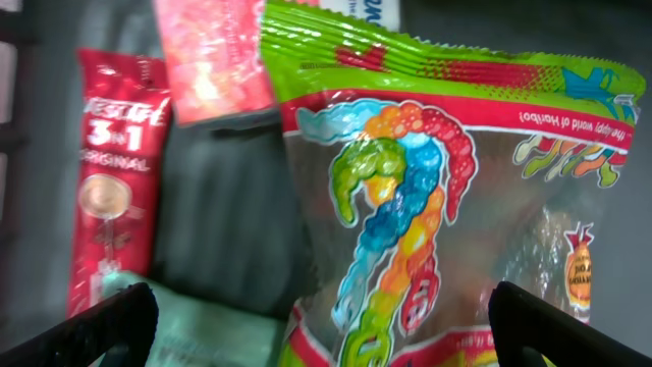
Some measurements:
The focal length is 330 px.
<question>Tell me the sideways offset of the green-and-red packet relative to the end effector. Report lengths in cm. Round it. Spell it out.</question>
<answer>Four centimetres right.</answer>
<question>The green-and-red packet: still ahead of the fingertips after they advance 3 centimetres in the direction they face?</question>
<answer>Nope.</answer>
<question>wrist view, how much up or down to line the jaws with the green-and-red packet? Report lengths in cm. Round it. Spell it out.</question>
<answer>Four centimetres up.</answer>
